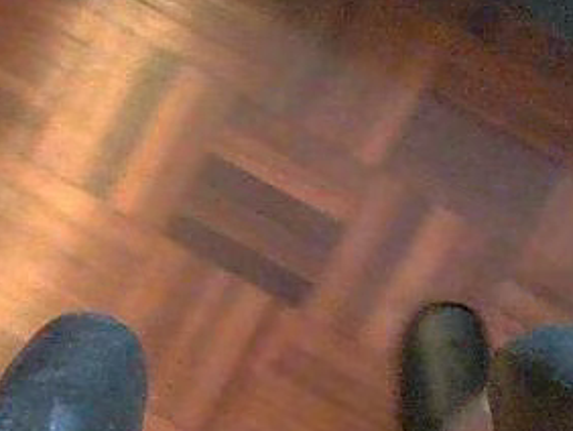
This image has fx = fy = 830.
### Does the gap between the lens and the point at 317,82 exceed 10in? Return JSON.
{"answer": true}

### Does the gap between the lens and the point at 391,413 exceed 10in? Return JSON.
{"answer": true}

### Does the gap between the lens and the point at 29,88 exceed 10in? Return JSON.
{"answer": true}

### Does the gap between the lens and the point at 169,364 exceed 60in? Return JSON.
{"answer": false}

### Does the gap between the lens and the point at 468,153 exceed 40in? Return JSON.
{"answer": false}

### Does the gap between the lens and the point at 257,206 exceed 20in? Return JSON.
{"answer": true}

